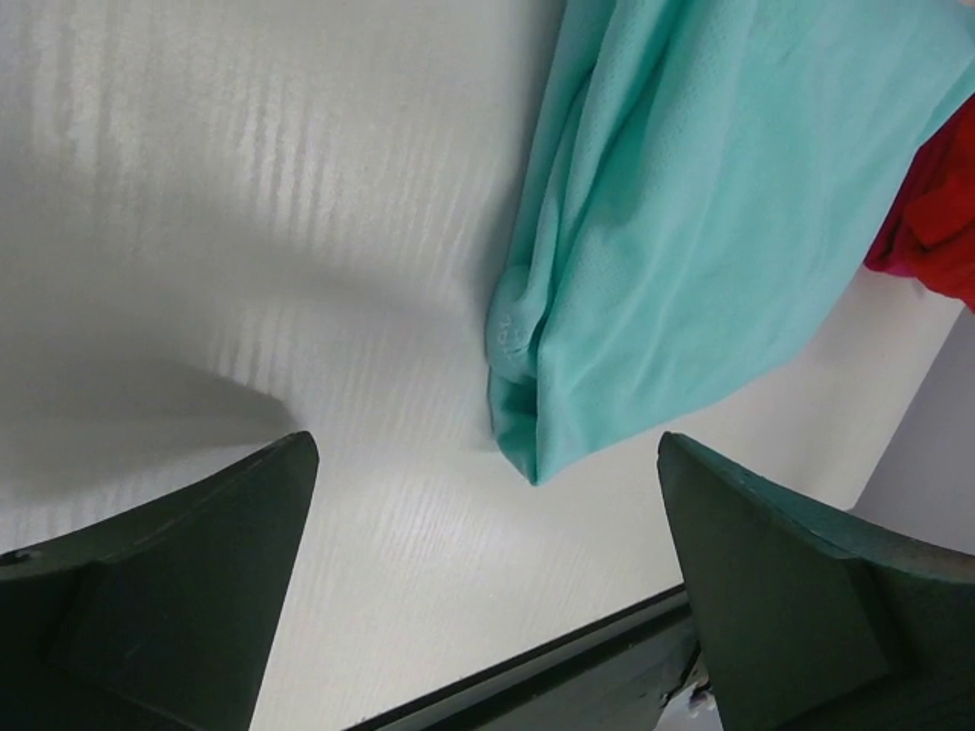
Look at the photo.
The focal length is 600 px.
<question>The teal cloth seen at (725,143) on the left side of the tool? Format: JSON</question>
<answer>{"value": false}</answer>
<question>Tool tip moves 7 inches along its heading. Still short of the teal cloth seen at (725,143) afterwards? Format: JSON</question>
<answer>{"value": false}</answer>
